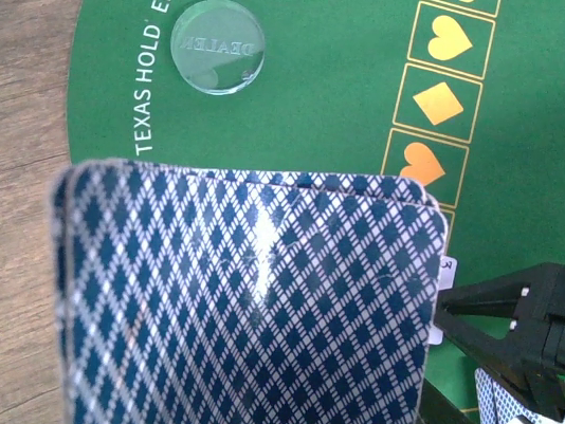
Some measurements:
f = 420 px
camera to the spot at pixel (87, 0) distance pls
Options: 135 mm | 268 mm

268 mm

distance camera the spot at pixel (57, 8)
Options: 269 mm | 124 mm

269 mm

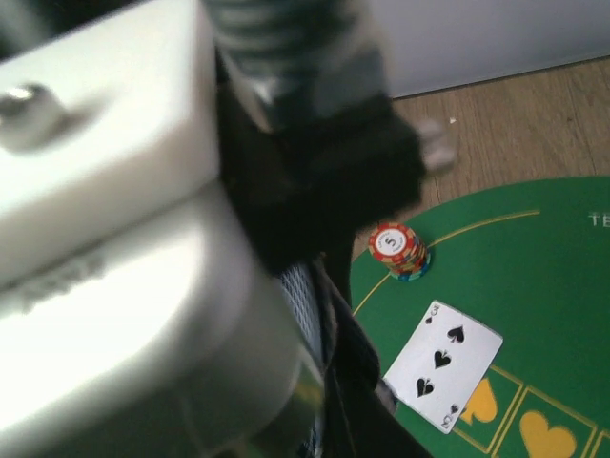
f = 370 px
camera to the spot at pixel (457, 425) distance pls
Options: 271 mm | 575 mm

271 mm

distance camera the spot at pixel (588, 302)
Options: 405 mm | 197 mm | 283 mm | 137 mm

283 mm

